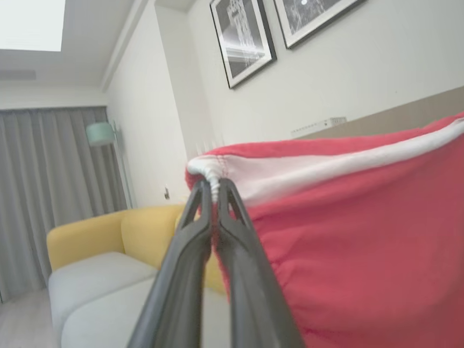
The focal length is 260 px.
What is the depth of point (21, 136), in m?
3.004
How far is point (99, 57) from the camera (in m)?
2.879
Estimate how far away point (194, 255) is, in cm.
7.0
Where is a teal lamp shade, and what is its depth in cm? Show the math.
Position in the image: (98, 131)
Edges: (87, 136), (113, 131)
Apparent size = √((113 - 87)² + (136 - 131)²) = 26 px
Physical size ≈ 27.8 cm
Depth = focal length × physical size / apparent size = 260 × 27.8 / 26 = 278.0 cm
